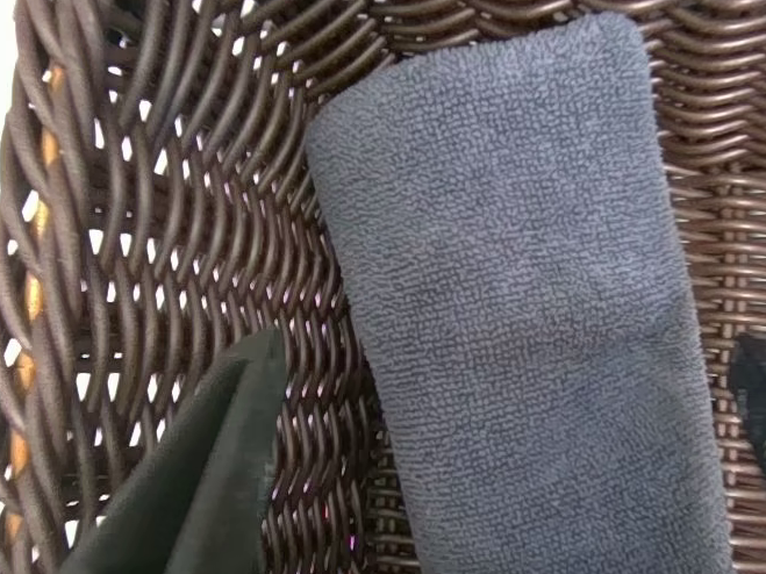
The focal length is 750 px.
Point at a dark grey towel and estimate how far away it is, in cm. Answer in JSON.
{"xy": [499, 191], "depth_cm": 13.0}
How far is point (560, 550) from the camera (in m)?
0.141
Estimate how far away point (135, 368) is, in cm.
12.6
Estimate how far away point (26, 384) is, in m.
0.113
